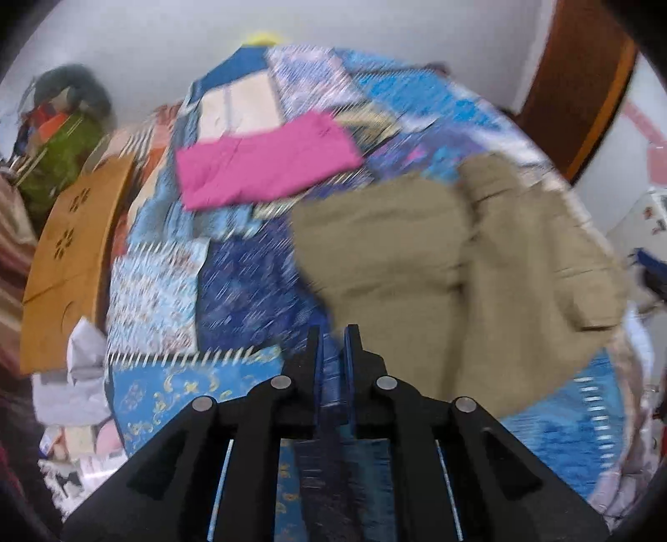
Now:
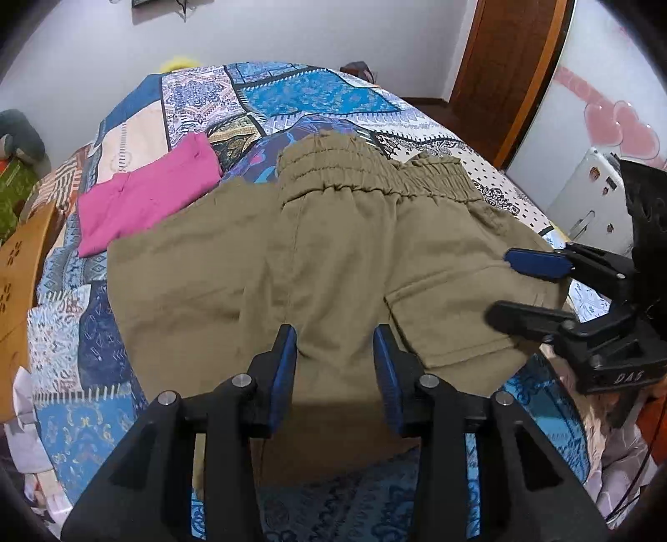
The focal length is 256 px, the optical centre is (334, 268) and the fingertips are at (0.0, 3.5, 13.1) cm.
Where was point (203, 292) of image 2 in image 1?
[424, 265]
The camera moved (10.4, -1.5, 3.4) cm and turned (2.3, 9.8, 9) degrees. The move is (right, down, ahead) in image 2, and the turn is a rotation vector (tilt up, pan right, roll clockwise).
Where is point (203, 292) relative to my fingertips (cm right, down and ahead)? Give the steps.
Match in image 1: (424, 265)
Lens distortion: too large to triangulate
Depth ≈ 12.9 cm
Right of the camera ≈ -7.3 cm
Down from the camera ≈ 1.3 cm
From the fingertips = (right, down, depth) - fingertips = (-7.3, 1.3, 12.9) - (0.0, 3.5, 13.1) = (-7.3, -2.2, -0.2) cm
Would closing now pinch that exact spot? no
